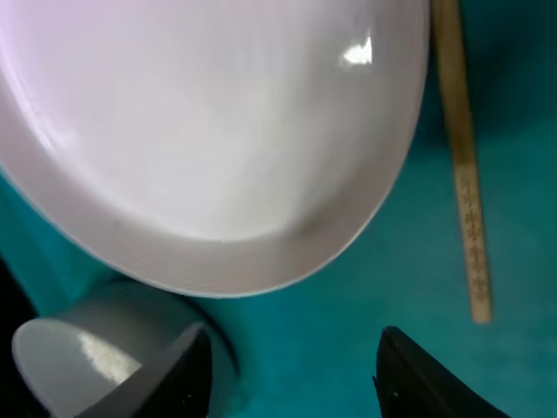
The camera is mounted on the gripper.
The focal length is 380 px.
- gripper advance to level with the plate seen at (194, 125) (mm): 78
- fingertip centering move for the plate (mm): left 39, up 38
